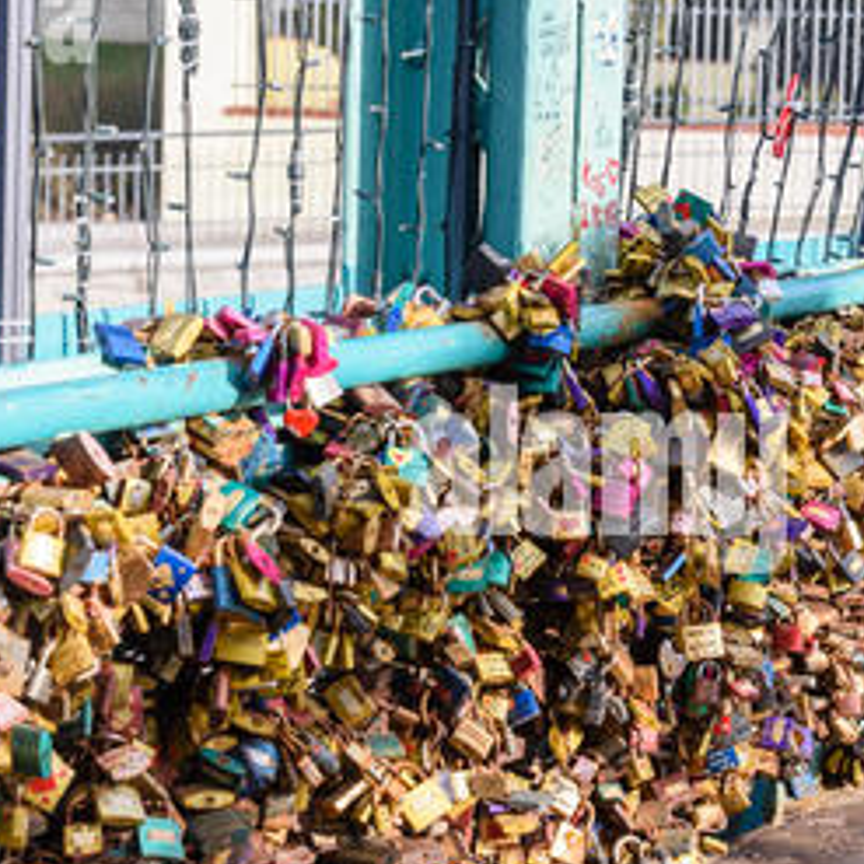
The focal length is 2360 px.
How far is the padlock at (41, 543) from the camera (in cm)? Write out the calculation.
Endpoints: (47, 508), (47, 579)
Real size ≈ 9.1 cm
Size in pixels = 579 − 508 = 71 px
Depth = focal length × real size / size in pixels = 2360 × 9.1 / 71 = 302.5 cm
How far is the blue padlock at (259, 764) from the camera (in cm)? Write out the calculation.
Endpoints: (258, 736), (258, 792)
Real size ≈ 8.4 cm
Size in pixels = 792 − 736 = 56 px
Depth = focal length × real size / size in pixels = 2360 × 8.4 / 56 = 354.0 cm
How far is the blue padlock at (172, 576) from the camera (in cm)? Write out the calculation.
Endpoints: (170, 546), (171, 600)
Real size ≈ 7.5 cm
Size in pixels = √((171 − 170)² + (600 − 546)²) = 54 px
Depth = focal length × real size / size in pixels = 2360 × 7.5 / 54 = 327.8 cm
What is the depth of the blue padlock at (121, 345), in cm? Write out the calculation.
Endpoints: (96, 344), (146, 344)
Real size ≈ 7.2 cm
Size in pixels = 146 − 96 = 50 px
Depth = focal length × real size / size in pixels = 2360 × 7.2 / 50 = 339.8 cm
